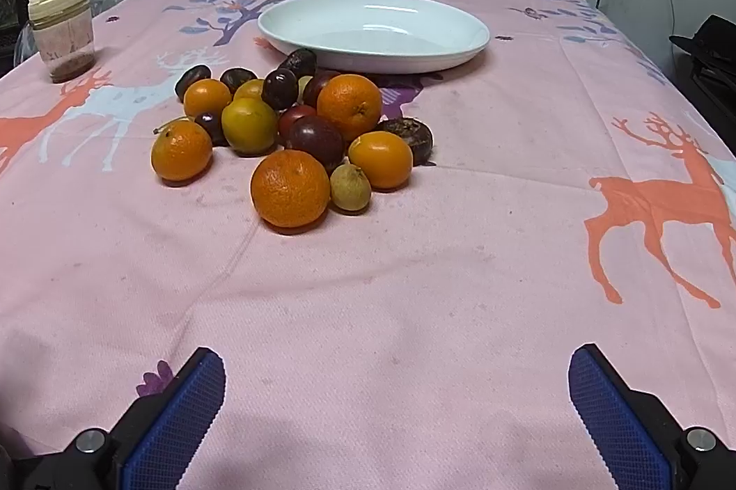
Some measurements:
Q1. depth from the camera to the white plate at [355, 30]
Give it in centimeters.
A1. Looks like 47.6 centimeters.

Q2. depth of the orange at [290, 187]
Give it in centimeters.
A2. Looks like 21.6 centimeters.

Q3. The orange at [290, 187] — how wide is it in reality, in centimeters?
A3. That'd be about 4.2 centimeters.

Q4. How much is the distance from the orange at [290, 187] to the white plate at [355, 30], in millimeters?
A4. Around 340 millimeters, point to point.

